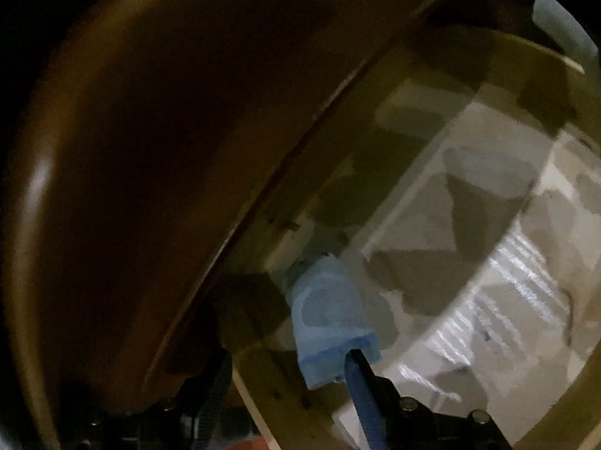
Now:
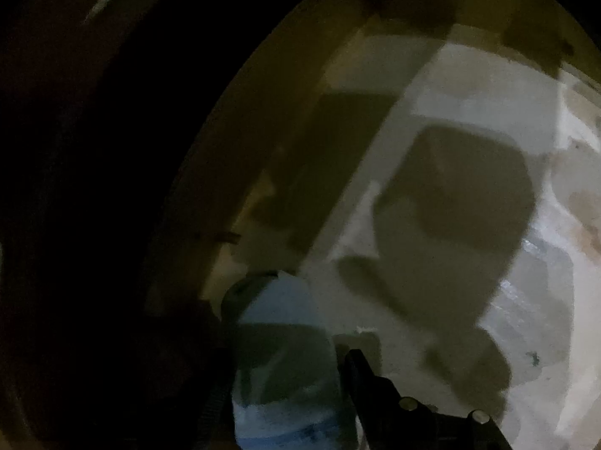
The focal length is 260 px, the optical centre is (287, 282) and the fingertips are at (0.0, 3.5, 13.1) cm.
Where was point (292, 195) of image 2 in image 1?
[343, 204]
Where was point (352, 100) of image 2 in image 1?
[396, 139]
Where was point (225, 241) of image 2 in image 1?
[289, 228]
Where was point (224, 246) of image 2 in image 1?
[288, 231]
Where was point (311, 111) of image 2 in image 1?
[363, 142]
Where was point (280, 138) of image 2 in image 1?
[338, 161]
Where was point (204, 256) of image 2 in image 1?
[273, 236]
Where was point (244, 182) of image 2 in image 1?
[310, 188]
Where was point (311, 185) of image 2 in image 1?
[357, 199]
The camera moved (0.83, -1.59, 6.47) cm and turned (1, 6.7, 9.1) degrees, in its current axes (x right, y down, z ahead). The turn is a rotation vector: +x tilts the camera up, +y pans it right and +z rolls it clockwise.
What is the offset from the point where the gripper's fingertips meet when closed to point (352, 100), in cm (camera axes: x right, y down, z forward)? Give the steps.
Match in image 1: (396, 139)
Lens distortion: noticeable, but triangulation still works here
Without the rotation = (396, 139) rotated by (-1, -6.7, -9.1) degrees = (339, 137)
Shift in y = 137 - 100 = 37 px
Pixels from centre = 137 - 282 = -145 px
Depth = (focal length * move down - pixels from centre * move ahead) / shift = (260 * (-1.59) - (-145) * 6.47) / 37 = (-413.4 - (-938.15)) / 37 = 524.75 / 37 = 14.2 cm
Right of the camera ~ 4.5 cm
Down from the camera ~ -12.6 cm
Offset = (right, down, depth) - fingertips = (4.5, -12.6, 14.2) - (0.0, 3.5, 13.1) = (4.5, -16.1, 1.1) cm
Is that point where the fingertips would close? no
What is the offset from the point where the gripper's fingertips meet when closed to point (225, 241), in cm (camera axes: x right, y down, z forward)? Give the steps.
Match in image 1: (289, 228)
Lens distortion: too large to triangulate
Depth by eye ~ 17.7 cm
Right of the camera ~ -4.4 cm
Down from the camera ~ -2.9 cm
Offset = (right, down, depth) - fingertips = (-4.4, -2.9, 17.7) - (0.0, 3.5, 13.1) = (-4.4, -6.4, 4.6) cm
Is that point where the fingertips would close? no
